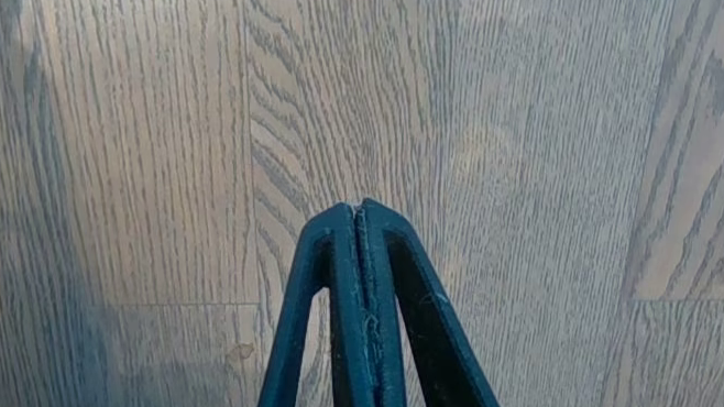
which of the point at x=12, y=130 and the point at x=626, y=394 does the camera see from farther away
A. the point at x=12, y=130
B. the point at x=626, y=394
B
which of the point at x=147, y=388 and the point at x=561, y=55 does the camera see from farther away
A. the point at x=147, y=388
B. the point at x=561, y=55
A
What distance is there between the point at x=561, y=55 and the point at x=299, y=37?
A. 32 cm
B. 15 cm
B
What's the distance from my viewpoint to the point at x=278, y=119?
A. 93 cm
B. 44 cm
B
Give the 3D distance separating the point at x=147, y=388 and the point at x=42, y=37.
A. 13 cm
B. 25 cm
B
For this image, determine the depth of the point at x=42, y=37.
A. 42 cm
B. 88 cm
A
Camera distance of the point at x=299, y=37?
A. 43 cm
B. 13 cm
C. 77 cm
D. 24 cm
A
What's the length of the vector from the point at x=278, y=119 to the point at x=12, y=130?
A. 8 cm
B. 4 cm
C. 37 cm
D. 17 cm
D
